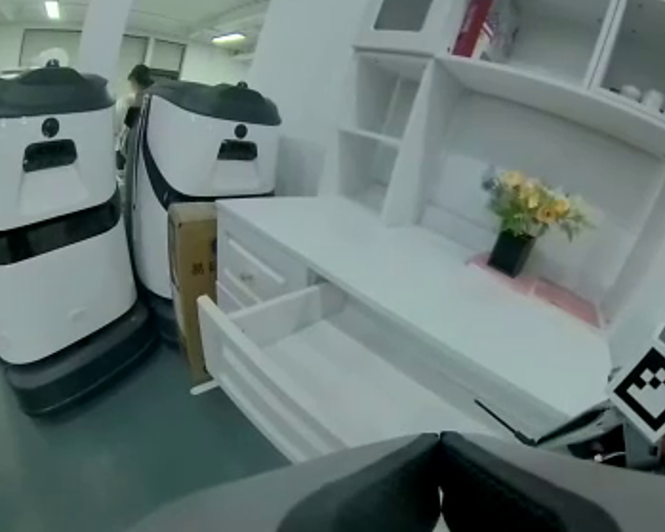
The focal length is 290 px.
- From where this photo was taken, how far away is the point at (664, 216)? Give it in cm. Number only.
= 38.0
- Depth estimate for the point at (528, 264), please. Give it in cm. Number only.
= 77.7
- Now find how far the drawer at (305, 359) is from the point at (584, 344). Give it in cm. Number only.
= 57.8
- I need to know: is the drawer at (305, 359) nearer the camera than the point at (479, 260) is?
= Yes.
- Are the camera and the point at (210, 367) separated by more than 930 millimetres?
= No.
